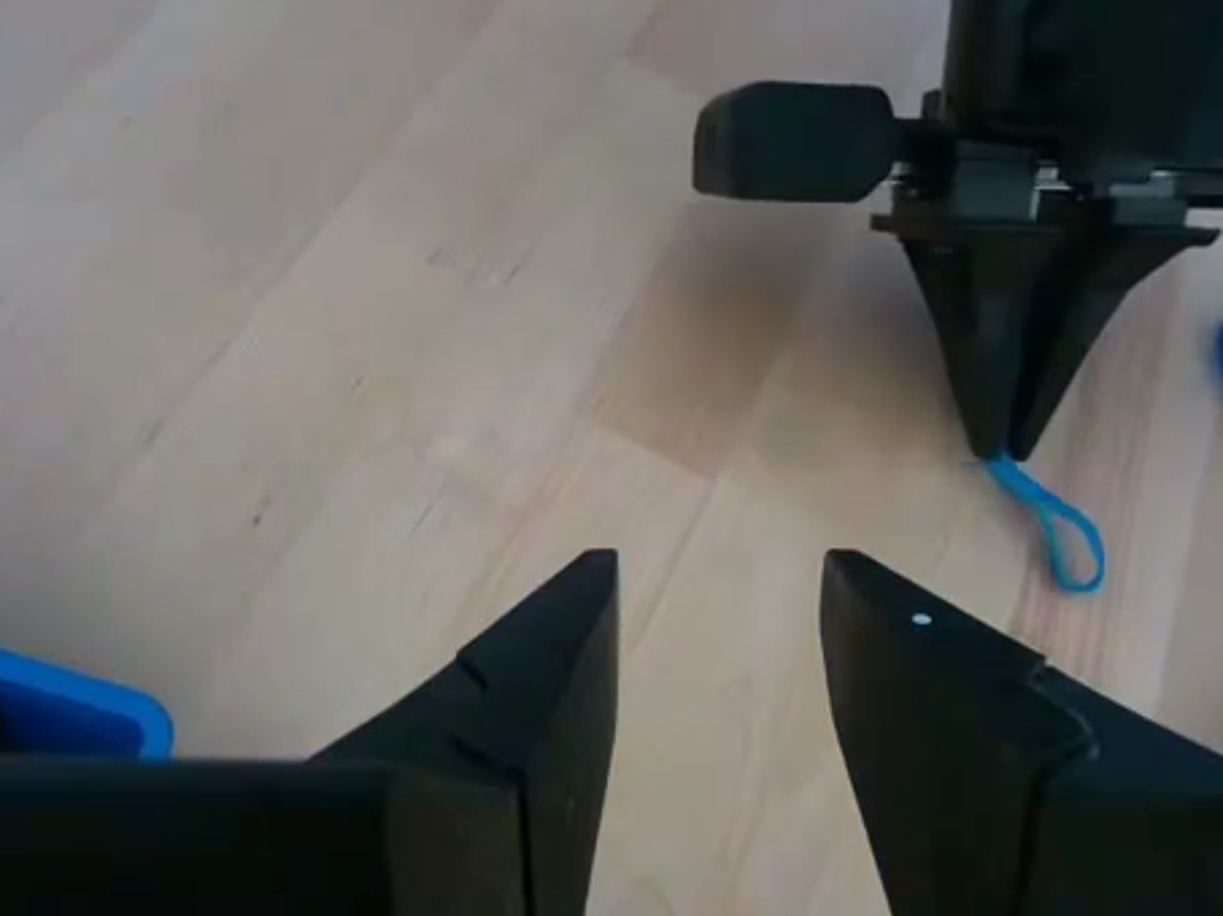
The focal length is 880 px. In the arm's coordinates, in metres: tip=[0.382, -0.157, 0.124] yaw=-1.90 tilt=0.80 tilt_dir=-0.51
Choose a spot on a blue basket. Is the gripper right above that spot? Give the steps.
Blue basket: pixel (74, 714)
Where the gripper would land: (588, 718)
Offset right in the image ≈ -0.103 m
Offset up in the image ≈ -0.008 m
Image right, in the arm's axes = (cos(yaw), sin(yaw)) = (cos(-1.90), sin(-1.90)) = (-0.323, -0.946)
Image up, in the arm's axes = (-sin(yaw), cos(yaw)) = (0.946, -0.323)
Move = offset right * image right + offset up * image up = -0.103 * (-0.323, -0.946) + (-0.008) * (0.946, -0.323) = (0.026, 0.100) m
New position = tip + move = (0.382, -0.157) + (0.026, 0.100) = (0.408, -0.057) m
Distance to move = sqrt(0.026^2 + 0.100^2) = 0.103 m
Lined up (within 0.02 m)? 0.103 >= 0.02, so no
